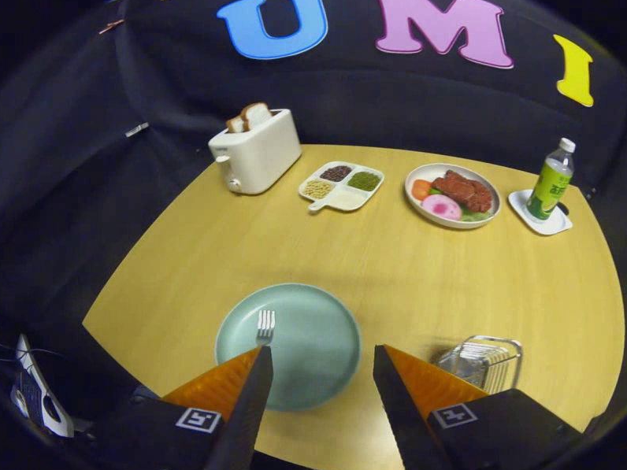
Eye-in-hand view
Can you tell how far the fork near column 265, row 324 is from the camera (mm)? ~342 millimetres
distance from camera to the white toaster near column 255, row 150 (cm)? ~52.5 centimetres
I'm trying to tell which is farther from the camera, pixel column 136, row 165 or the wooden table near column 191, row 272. pixel column 136, row 165
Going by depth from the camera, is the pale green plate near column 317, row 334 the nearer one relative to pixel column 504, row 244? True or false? true
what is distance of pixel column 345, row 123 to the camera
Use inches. ~26.5 inches
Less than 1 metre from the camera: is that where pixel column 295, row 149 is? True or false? true
